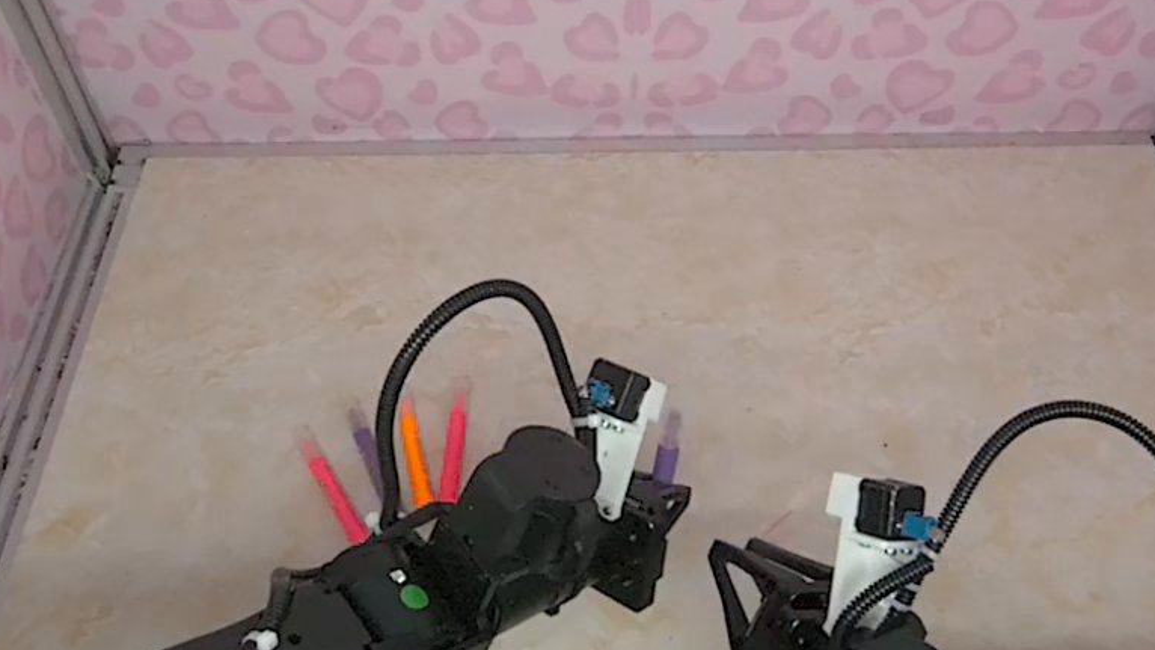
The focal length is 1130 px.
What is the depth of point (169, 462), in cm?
100.0
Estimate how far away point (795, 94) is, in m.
1.23
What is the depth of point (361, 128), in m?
1.26
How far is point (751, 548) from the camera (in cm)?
74.3
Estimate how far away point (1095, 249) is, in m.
1.14
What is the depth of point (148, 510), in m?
0.97
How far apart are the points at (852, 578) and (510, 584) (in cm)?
19.7
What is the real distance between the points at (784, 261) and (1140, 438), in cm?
52.1
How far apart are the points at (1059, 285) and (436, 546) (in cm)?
74.8
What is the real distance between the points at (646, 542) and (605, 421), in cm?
7.7
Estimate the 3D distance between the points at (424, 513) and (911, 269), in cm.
66.6
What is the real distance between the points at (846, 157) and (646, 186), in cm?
22.4
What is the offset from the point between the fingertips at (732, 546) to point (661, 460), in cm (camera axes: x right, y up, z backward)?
-4.4, 5.0, -3.1
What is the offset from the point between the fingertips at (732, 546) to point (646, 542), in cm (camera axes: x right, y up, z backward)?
-5.9, 1.7, 5.1
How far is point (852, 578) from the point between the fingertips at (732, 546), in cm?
10.9
